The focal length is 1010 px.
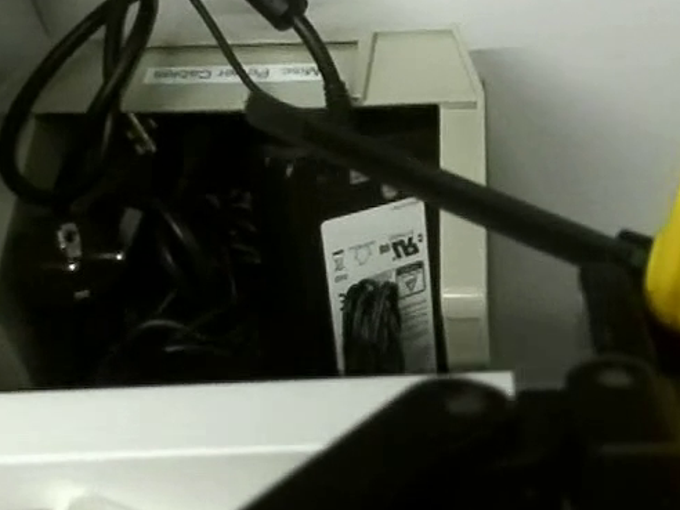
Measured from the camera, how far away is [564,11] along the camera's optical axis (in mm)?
479

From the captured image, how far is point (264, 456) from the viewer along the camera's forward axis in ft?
0.651

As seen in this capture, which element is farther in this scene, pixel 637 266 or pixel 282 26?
pixel 282 26

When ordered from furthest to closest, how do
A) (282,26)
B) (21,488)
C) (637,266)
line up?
(282,26)
(21,488)
(637,266)

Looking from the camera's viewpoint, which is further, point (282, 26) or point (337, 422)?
point (282, 26)

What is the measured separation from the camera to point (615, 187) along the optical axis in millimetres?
538

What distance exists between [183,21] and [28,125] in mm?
82

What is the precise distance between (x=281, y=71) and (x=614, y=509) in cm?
38.5

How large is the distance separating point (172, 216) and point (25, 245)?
61 millimetres

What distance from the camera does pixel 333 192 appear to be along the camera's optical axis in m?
0.428

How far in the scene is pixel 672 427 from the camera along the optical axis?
11.2 centimetres

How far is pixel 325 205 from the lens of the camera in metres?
0.430

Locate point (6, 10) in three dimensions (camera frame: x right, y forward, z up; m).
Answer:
(-0.153, 0.507, 0.114)

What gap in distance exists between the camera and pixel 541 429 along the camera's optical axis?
0.122m

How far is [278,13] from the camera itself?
0.419 meters

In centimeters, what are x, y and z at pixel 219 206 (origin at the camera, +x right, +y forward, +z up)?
(-5.3, 47.0, 2.2)

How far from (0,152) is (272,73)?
119mm

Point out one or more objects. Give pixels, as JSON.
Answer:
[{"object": "thin black strip", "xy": [437, 184]}]
